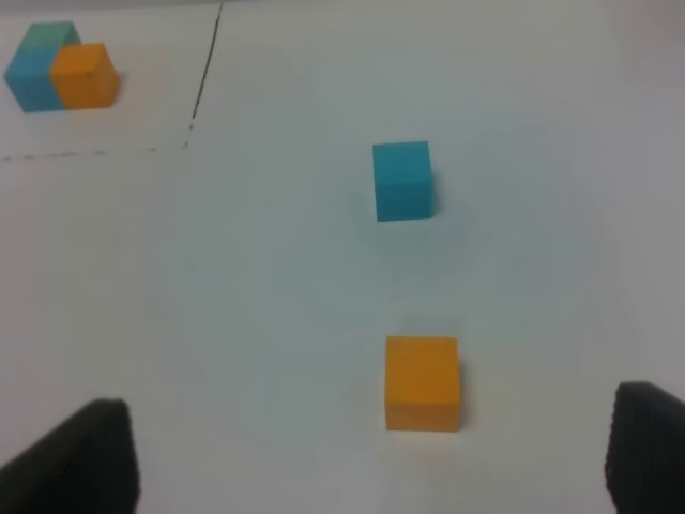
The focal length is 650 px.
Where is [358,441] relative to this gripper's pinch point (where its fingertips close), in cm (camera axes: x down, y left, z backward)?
(7.3, -0.5, -24.4)

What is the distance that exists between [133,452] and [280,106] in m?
0.468

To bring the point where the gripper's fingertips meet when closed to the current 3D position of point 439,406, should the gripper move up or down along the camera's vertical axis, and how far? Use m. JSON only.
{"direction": "down", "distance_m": 0.048}

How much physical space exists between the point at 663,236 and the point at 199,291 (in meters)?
0.319

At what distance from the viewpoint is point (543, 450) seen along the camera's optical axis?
1.177 ft

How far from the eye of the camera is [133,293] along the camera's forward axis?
43.4cm

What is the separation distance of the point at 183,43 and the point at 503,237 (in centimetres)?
36.1

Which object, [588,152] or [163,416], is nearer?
[163,416]

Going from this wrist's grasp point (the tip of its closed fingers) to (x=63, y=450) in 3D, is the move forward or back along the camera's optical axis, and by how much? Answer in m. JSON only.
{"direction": "back", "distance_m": 0.024}

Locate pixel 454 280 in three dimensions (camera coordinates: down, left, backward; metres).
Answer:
(0.015, -0.073, -0.435)

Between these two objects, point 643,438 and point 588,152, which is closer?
point 643,438

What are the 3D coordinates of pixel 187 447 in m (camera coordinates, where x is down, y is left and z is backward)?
(0.105, 0.087, -0.365)

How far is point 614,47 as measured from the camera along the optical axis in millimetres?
601

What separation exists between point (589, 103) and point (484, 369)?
279 millimetres

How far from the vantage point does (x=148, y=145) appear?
52.9 centimetres

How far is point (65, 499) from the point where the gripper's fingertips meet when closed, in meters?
0.050

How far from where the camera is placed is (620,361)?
0.392 metres

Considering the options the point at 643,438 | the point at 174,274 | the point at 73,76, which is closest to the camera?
the point at 643,438

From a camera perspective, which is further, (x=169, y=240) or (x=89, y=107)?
(x=89, y=107)

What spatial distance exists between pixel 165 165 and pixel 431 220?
0.698ft

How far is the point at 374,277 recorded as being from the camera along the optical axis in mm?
438

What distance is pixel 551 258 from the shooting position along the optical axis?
44.4cm

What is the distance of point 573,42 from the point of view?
1.992ft

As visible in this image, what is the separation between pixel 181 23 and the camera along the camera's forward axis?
25.29 inches

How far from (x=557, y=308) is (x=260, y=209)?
219mm

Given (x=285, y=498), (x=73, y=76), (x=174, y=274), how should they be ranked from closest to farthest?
(x=285, y=498) → (x=174, y=274) → (x=73, y=76)

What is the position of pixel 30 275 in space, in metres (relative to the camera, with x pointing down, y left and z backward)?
(0.012, 0.213, -0.445)
